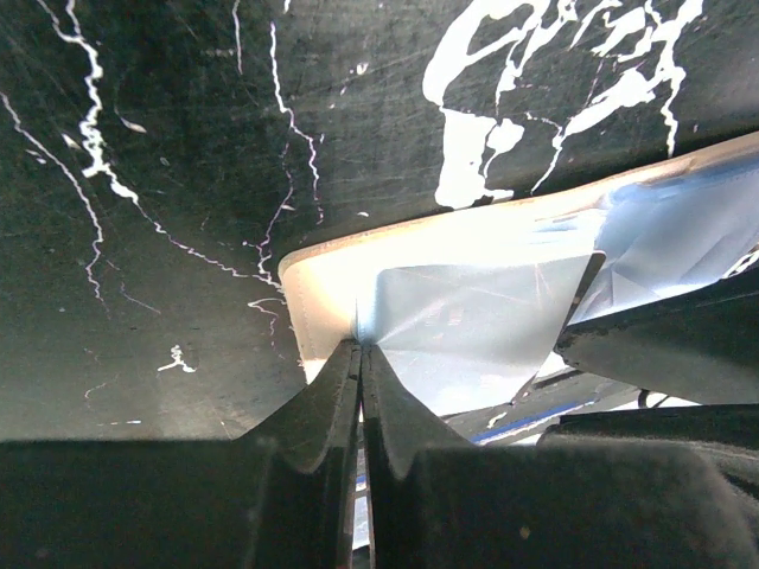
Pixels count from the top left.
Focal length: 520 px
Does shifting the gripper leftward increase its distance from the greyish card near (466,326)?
Yes

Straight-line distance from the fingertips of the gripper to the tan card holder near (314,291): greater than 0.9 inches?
Yes

